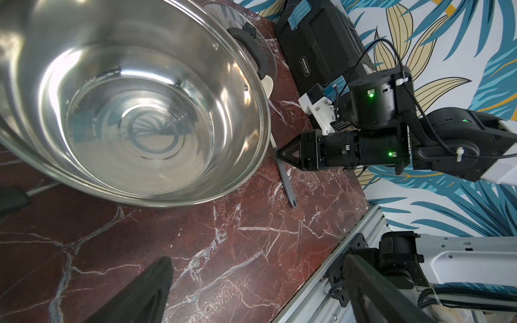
Does the stainless-steel pot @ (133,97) lie left or right of the jaws?
A. left
B. right

A

Camera distance of the stainless-steel pot?
A. 267 mm
B. 661 mm
C. 420 mm
D. 1039 mm

A

How far is the stainless-steel pot from the tool's pointing line, up or down, in the wrist camera image?
A. up: 46 mm
B. down: 46 mm

A

